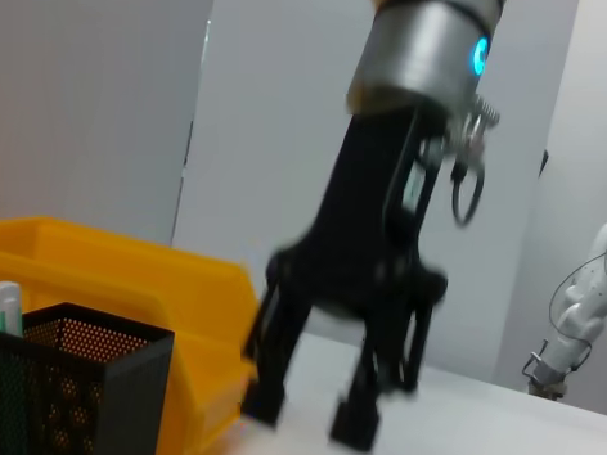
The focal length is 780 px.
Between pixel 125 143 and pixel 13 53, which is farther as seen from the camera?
pixel 125 143

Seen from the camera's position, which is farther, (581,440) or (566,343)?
(566,343)

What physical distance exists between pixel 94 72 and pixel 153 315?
34.1 cm

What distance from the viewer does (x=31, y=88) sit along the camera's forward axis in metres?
0.630

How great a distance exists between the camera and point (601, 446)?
0.699m

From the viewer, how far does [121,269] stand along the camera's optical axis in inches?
23.37

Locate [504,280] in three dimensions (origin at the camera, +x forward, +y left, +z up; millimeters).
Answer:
(870, -220, -58)

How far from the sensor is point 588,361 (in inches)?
97.85

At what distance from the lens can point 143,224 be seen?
0.868 metres

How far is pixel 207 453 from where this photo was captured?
0.537 m

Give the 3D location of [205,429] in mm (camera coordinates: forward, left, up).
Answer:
(472, 59, -122)

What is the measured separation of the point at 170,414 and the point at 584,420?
46.7 centimetres

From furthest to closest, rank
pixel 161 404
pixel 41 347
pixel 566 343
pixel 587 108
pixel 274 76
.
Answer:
pixel 587 108, pixel 566 343, pixel 274 76, pixel 161 404, pixel 41 347

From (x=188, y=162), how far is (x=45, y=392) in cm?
58.7

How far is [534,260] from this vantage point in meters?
2.518

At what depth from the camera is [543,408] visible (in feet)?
2.549

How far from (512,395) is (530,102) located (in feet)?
1.011

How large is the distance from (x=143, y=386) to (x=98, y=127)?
0.403 meters

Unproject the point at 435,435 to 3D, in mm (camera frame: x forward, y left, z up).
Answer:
(649, -107, -170)

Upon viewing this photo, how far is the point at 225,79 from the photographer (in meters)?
0.910

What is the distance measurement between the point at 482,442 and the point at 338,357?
0.658 feet

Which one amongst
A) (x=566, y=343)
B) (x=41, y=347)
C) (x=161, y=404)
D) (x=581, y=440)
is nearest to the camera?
(x=41, y=347)

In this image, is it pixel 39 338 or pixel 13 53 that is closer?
pixel 39 338
